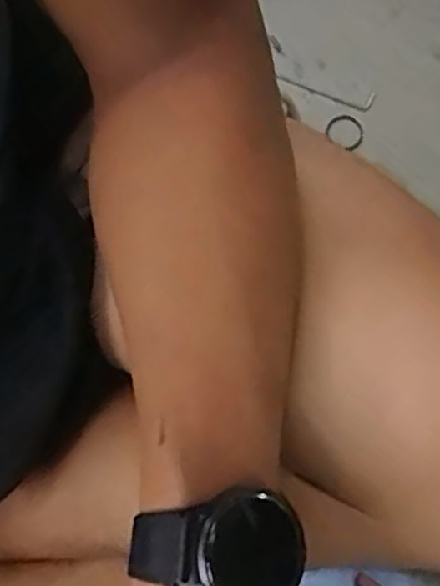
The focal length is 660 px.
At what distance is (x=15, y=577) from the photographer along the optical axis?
44.5 centimetres

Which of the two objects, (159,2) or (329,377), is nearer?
(159,2)

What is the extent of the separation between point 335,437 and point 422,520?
5.3 centimetres

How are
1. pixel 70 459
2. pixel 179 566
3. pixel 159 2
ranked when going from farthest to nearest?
pixel 70 459
pixel 159 2
pixel 179 566

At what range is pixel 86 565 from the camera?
45.6 centimetres

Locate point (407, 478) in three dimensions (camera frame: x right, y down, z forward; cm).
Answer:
(8.5, 8.3, 29.9)

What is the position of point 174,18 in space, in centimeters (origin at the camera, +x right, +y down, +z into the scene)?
(-1.9, -11.6, 27.4)

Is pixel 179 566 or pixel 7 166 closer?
pixel 179 566

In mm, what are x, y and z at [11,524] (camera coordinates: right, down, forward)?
(-132, 147, 440)

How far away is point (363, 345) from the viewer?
1.013 feet

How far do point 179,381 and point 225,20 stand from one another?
16.0 cm

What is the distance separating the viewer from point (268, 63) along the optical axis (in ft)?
1.041

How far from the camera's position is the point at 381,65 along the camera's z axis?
0.595m

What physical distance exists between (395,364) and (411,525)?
0.073 meters

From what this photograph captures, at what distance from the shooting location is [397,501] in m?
0.301

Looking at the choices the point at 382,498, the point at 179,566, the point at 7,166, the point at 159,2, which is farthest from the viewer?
the point at 7,166

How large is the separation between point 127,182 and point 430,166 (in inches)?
15.05

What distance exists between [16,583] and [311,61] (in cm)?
48.1

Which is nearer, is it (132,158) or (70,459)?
(132,158)

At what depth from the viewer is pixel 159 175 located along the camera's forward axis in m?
0.284

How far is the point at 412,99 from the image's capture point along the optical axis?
58.0 cm

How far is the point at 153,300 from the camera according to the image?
285 millimetres

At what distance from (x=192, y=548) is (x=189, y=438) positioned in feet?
0.138
